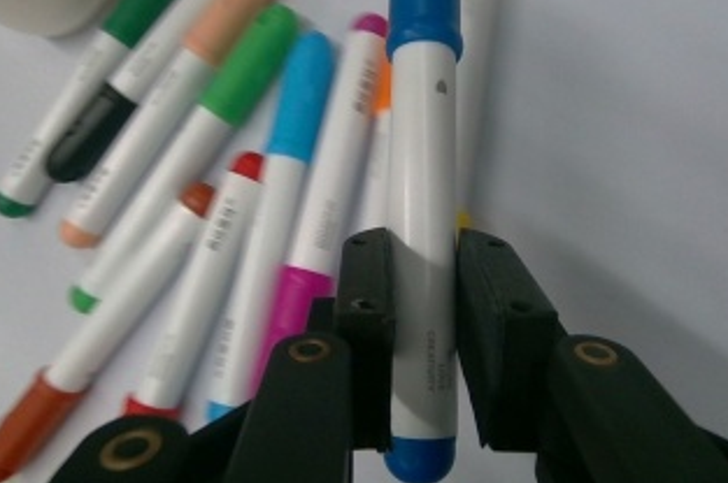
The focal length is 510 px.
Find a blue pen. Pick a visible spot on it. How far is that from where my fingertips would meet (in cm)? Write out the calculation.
Where the fingertips would meet: pixel (411, 261), depth ≈ 11.2 cm
Blue pen: pixel (424, 35), depth ≈ 8.9 cm
Forward = object depth - fingertip depth = 8.9 - 11.2 = -2.3 cm
Right of the fingertips ≈ 0.1 cm
Down from the fingertips ≈ -4.1 cm
Total distance = √(forward² + right² + down²) = √((-2.3)² + 0.1² + (-4.1)²) = 4.7 cm
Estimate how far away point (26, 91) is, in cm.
25.1
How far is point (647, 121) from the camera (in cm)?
14.6
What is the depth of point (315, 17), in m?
0.197
